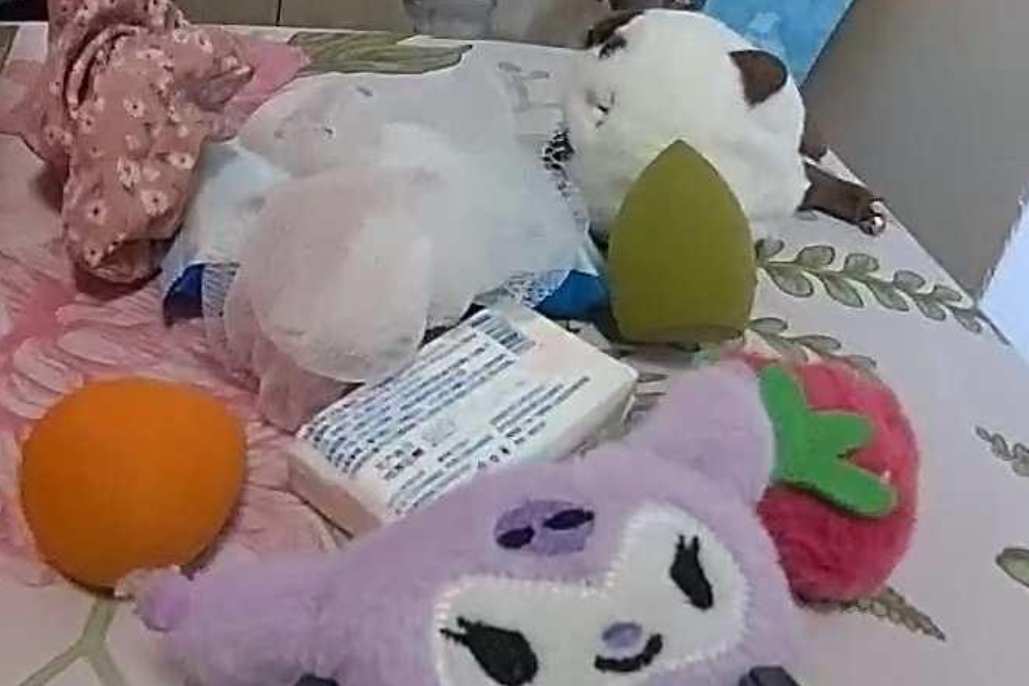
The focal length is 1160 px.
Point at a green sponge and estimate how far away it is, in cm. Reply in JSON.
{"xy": [670, 243], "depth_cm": 29.8}
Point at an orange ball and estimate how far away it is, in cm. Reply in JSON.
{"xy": [132, 483], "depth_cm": 20.6}
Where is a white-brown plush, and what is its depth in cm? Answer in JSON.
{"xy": [701, 112], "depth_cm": 31.2}
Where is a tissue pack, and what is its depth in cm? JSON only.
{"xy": [469, 421], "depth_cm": 24.9}
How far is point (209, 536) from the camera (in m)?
0.224
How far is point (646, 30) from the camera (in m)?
0.320
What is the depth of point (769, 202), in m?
0.332
